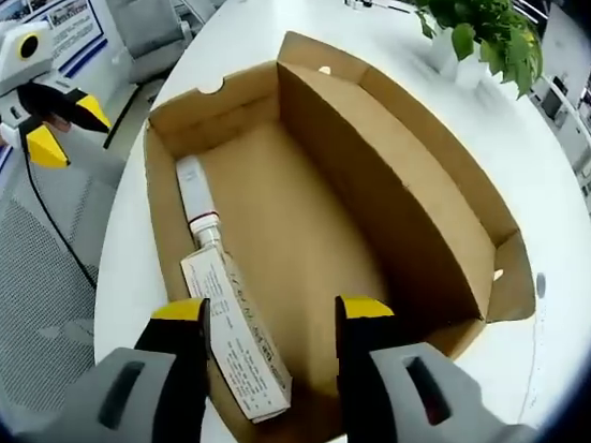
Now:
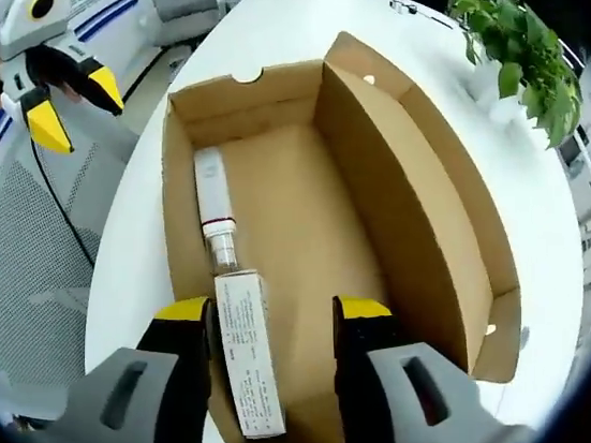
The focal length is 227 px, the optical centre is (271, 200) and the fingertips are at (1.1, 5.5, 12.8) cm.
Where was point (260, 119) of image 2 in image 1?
[231, 125]
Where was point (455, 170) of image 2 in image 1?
[429, 138]
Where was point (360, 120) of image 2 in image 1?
[322, 109]
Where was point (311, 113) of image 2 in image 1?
[276, 111]
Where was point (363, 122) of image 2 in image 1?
[324, 110]
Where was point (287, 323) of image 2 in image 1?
[279, 306]
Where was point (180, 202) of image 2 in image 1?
[166, 206]
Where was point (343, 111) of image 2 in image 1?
[304, 103]
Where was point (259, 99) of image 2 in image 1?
[225, 105]
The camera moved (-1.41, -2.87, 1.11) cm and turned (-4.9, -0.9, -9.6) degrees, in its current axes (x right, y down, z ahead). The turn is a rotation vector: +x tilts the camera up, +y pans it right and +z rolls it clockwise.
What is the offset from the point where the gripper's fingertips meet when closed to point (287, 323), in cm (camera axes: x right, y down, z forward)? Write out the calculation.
Match in image 1: (279, 306)
Lens distortion: too large to triangulate
Estimated depth ≈ 17.0 cm
Right of the camera ≈ 1.3 cm
Down from the camera ≈ 10.4 cm
Offset = (right, down, depth) - fingertips = (1.3, 10.4, 17.0) - (1.1, 5.5, 12.8) = (0.2, 4.9, 4.2) cm
Between the fingers? no
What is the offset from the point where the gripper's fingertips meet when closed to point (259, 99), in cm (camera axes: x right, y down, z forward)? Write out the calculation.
Match in image 1: (225, 105)
Lens distortion: small
Without the rotation = (225, 105) rotated by (4.9, 0.9, 9.6) degrees = (246, 75)
Shift in y = 75 - 99 = -24 px
Pixels from centre = 75 - 200 = -125 px
Depth = (focal length · move down - pixels from centre · move ahead) / shift = (227 · (-2.87) - (-125) · 1.11) / (-24) = (-651.49 - (-138.75)) / (-24) = -512.74 / (-24) = 21.4 cm
Right of the camera ≈ -1.2 cm
Down from the camera ≈ -10.2 cm
Offset = (right, down, depth) - fingertips = (-1.2, -10.2, 21.4) - (1.1, 5.5, 12.8) = (-2.3, -15.7, 8.6) cm
Between the fingers? no
